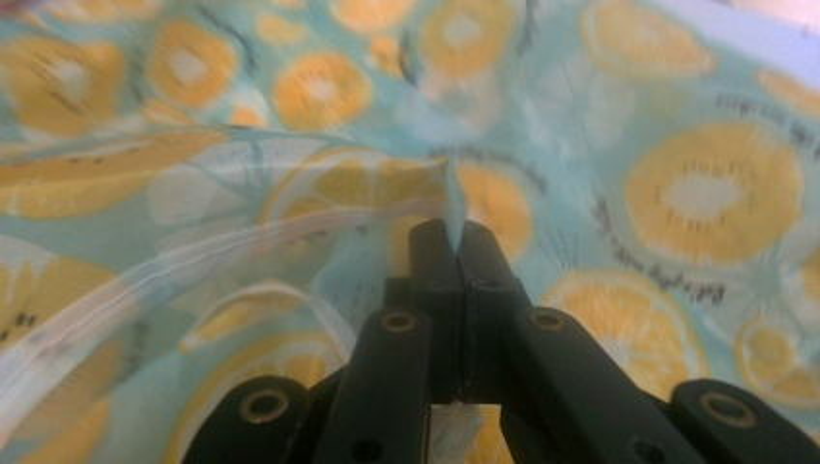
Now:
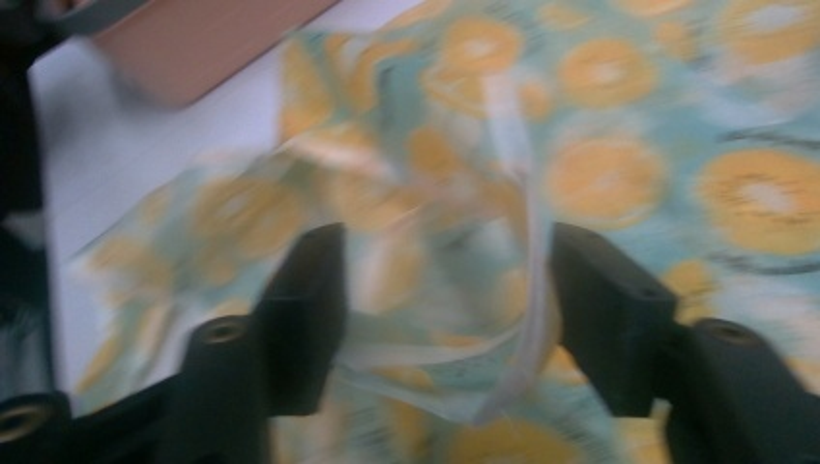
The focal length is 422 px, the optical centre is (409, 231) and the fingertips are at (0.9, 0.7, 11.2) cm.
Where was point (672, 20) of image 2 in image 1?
[387, 32]
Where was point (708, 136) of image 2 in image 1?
[420, 153]
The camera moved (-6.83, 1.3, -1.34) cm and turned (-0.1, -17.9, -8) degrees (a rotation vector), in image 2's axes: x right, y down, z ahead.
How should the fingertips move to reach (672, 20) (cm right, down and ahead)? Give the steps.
Same point in image 1: (387, 32)
Lens distortion: small
Without the rotation = (387, 32) rotated by (0.1, 17.9, 8) degrees = (551, 31)
Parallax in x = 551 − 672 = -121 px
Pixels from centre = 551 − 409 = 142 px
Depth = (focal length × move right − pixels from centre × move ahead) ÷ parallax = (422 × (-6.83) − 142 × (-1.34)) ÷ (-121) = (-2882.26 − (-190.28)) ÷ (-121) = -2691.98 ÷ (-121) = 22.2 cm
Right of the camera ≈ 14.0 cm
Down from the camera ≈ -11.3 cm
Offset = (right, down, depth) − fingertips = (14.0, -11.3, 22.2) − (0.9, 0.7, 11.2) = (13.1, -12.0, 11.0) cm
Between the fingers? no
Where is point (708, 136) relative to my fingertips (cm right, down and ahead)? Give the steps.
Same point in image 1: (420, 153)
Lens distortion: small
Without the rotation = (420, 153) rotated by (0.1, 17.9, 8) degrees = (569, 159)
Parallax in x = 569 − 708 = -139 px
Pixels from centre = 569 − 409 = 160 px
Depth = (focal length × move right − pixels from centre × move ahead) ÷ parallax = (422 × (-6.83) − 160 × (-1.34)) ÷ (-139) = (-2882.26 − (-214.4)) ÷ (-139) = -2667.86 ÷ (-139) = 19.2 cm
Right of the camera ≈ 13.8 cm
Down from the camera ≈ -4.4 cm
Offset = (right, down, depth) − fingertips = (13.8, -4.4, 19.2) − (0.9, 0.7, 11.2) = (12.9, -5.1, 8.0) cm
Between the fingers? no
